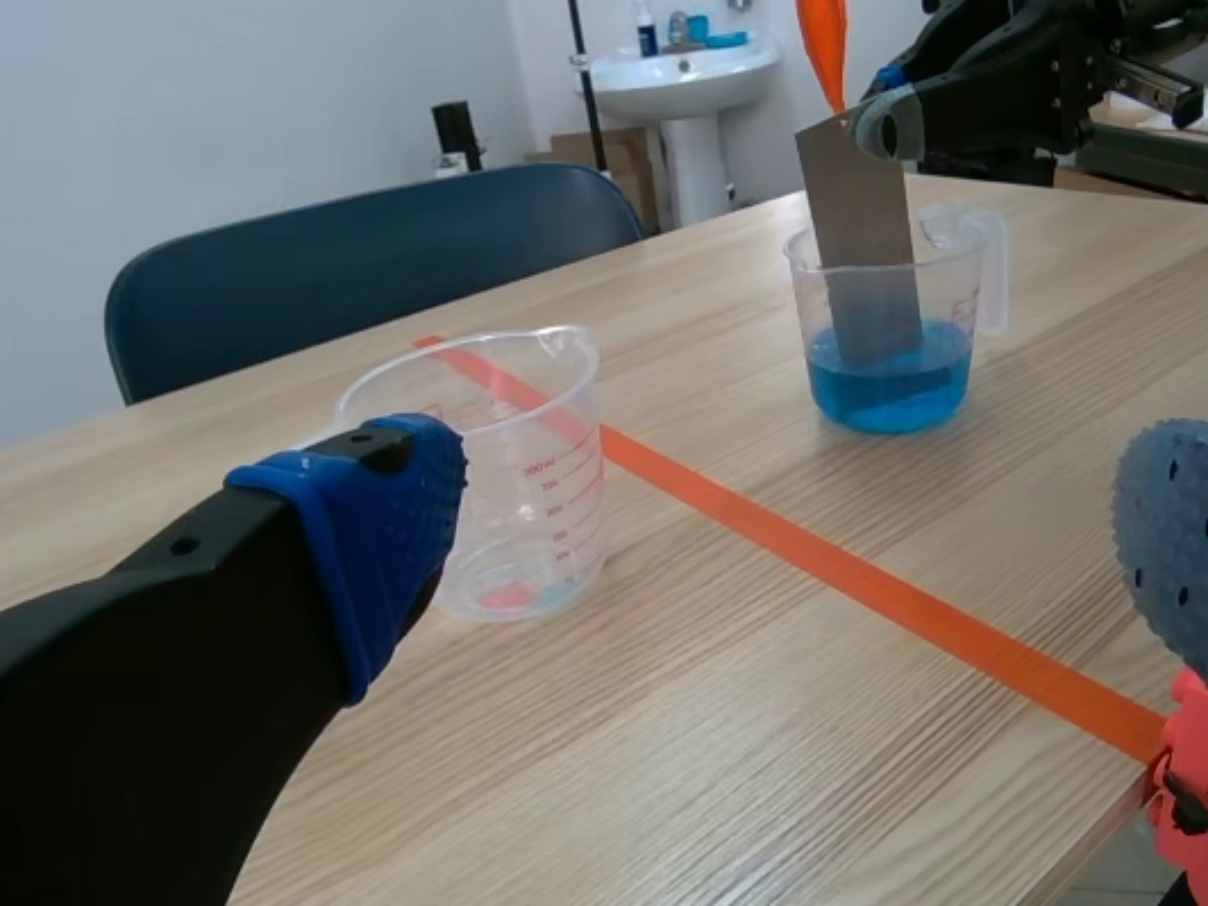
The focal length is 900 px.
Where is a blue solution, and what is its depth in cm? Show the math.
Location: (911, 391)
Opposite edges: (812, 385), (968, 374)
Size in pixels = √((968 − 812)² + (385 − 374)²) = 156 px
Physical size ≈ 7.4 cm
Distance = focal length × physical size / size in pixels = 900 × 7.4 / 156 = 42.7 cm
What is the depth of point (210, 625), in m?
0.074
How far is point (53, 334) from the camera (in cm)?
184.4
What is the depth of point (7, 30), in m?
1.658
